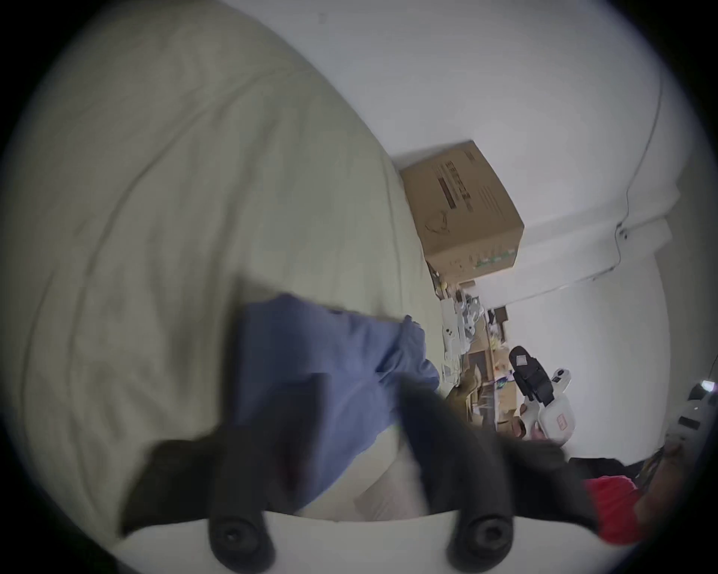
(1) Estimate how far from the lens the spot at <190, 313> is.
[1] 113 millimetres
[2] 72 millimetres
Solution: 1
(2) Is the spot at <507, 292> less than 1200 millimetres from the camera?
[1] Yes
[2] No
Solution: 2
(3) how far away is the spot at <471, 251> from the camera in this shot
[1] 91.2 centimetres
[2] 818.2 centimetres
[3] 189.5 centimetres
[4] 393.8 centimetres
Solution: 1
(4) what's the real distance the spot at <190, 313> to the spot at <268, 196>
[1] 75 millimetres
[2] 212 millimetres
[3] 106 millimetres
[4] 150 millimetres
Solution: 4
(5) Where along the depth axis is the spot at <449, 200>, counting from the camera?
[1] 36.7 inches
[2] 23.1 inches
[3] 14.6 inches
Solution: 1
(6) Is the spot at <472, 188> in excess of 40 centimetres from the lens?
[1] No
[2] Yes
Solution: 2
